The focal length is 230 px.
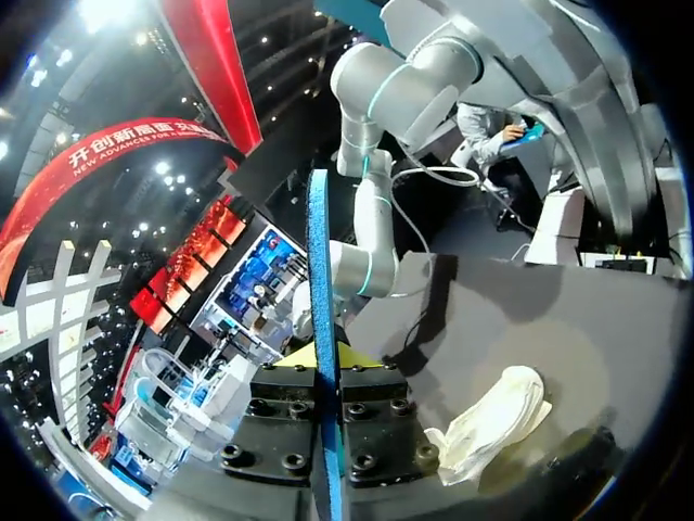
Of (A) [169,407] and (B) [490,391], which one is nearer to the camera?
(B) [490,391]

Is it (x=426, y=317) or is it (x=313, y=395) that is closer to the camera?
(x=313, y=395)

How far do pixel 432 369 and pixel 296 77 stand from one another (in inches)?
256.02

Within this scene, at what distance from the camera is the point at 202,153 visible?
399.8 centimetres

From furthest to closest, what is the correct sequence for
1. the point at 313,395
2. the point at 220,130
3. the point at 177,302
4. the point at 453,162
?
1. the point at 177,302
2. the point at 220,130
3. the point at 453,162
4. the point at 313,395

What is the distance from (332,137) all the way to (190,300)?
539.5 centimetres

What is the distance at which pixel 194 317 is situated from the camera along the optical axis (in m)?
5.102

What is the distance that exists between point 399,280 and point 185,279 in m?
6.068

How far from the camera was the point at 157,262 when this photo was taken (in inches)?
190.19

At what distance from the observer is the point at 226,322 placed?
16.840ft

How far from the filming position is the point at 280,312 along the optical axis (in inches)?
205.58

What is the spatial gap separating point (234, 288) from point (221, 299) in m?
0.454

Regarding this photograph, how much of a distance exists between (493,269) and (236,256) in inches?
229.36

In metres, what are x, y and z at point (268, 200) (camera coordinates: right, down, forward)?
(-0.769, -0.647, 2.356)

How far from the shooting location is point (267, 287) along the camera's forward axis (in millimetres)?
5445

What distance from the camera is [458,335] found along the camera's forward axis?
0.460 meters

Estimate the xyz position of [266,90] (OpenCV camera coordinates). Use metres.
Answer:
(-1.737, -4.026, 4.173)

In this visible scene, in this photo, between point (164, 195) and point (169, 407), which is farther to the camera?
point (164, 195)

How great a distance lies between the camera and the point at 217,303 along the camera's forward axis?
5.166 metres

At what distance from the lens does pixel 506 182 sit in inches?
41.15

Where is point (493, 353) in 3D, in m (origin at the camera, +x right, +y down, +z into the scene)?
(0.300, 0.181, 0.344)

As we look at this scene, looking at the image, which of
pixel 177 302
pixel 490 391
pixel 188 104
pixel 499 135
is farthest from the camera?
pixel 177 302

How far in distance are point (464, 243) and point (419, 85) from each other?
1.972 meters
